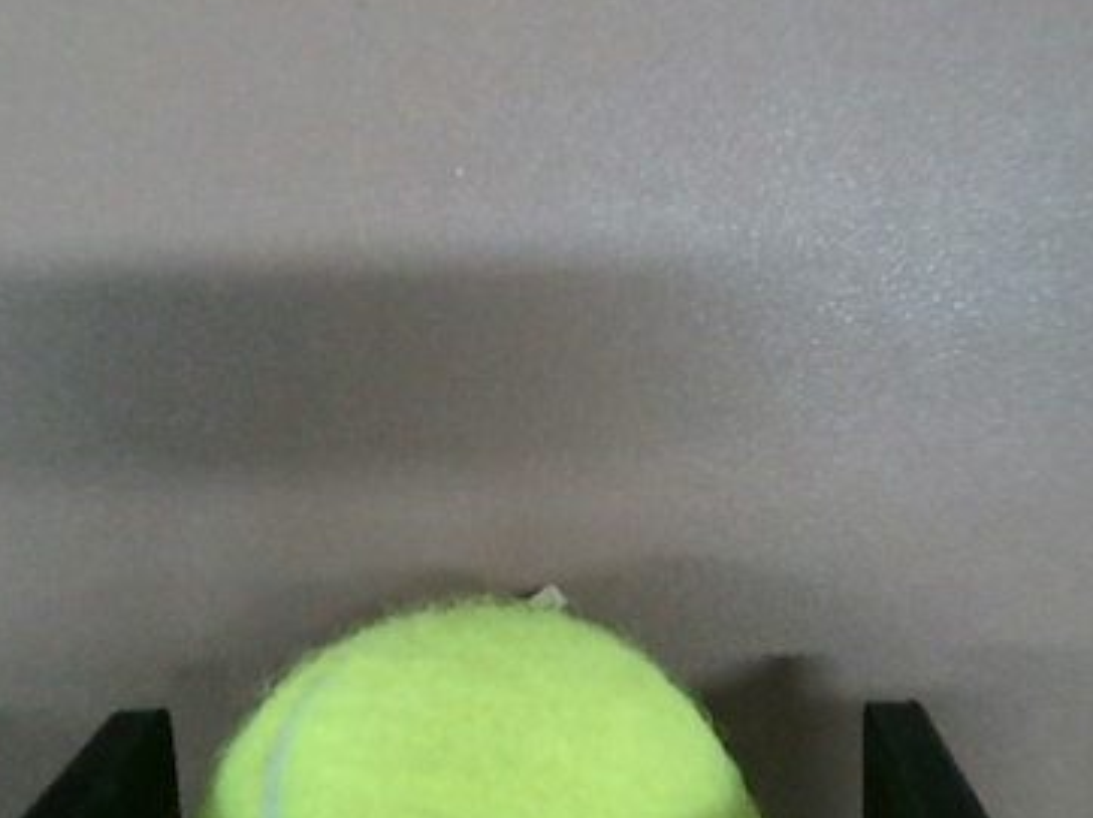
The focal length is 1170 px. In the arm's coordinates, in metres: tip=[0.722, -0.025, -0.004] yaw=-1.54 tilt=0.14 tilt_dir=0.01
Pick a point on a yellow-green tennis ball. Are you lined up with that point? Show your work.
Yellow-green tennis ball: at (475, 816)
Where the gripper would land: (522, 731)
Offset right in the image ≈ -0.002 m
Offset up in the image ≈ 0.007 m, after correcting for the viewing angle (in raw pixels, the point is below the landing spot)
Image right, in the arm's axes = (cos(yaw), sin(yaw)) = (cos(-1.54), sin(-1.54)) = (0.031, -1.000)
Image up, in the arm's axes = (-sin(yaw), cos(yaw)) = (1.000, 0.031)
Move = offset right * image right + offset up * image up = -0.002 * (0.031, -1.000) + 0.007 * (1.000, 0.031) = (0.007, 0.002) m
Goal = tip + move = (0.722, -0.025) + (0.007, 0.002) = (0.729, -0.023) m
Distance to move = sqrt(0.007^2 + 0.002^2) = 0.007 m
Lined up (within 0.02 m)? 0.007 < 0.02, so yes
